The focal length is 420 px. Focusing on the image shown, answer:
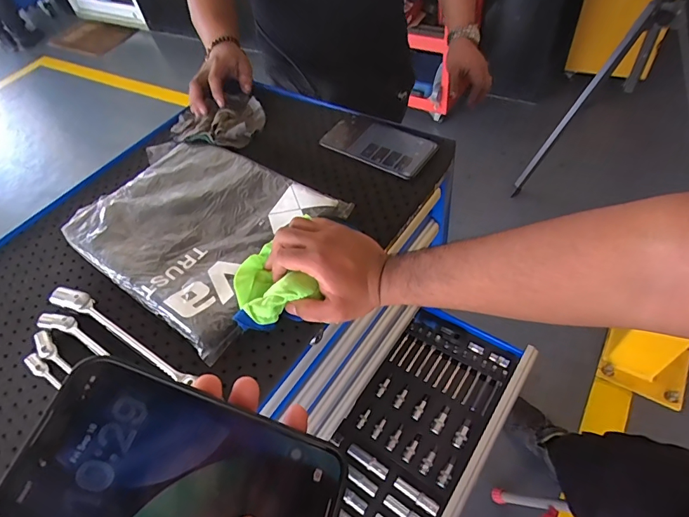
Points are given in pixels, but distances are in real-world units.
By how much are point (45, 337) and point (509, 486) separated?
1.144 meters

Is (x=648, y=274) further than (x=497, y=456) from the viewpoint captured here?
No

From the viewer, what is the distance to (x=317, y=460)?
230 millimetres

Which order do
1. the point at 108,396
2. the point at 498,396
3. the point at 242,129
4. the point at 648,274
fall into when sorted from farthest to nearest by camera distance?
1. the point at 498,396
2. the point at 242,129
3. the point at 648,274
4. the point at 108,396

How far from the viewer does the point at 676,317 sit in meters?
0.271

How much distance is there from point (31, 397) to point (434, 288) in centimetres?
42.9

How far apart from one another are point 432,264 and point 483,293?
0.185 ft

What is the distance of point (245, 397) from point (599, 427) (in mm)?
1439

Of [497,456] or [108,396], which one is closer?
[108,396]

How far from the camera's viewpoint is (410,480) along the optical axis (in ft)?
2.298

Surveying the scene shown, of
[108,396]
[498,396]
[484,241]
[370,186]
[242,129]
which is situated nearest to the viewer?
[108,396]

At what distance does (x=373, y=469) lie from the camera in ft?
2.356

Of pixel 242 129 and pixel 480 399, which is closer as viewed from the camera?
pixel 242 129

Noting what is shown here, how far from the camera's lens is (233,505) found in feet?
0.671

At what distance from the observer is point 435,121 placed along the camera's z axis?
216.4 centimetres

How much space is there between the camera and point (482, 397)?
76.3 centimetres

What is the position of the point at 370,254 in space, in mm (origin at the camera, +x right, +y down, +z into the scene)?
(28, -4, 455)

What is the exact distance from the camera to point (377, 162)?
58.4cm

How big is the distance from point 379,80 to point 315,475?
3.393 ft

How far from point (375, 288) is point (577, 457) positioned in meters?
0.637

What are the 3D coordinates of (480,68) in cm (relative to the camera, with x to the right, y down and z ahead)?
(27.3, -37.9, 84.4)

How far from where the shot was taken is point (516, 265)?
1.097 feet

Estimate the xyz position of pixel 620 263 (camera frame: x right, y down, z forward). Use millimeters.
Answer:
(185, 4, 283)
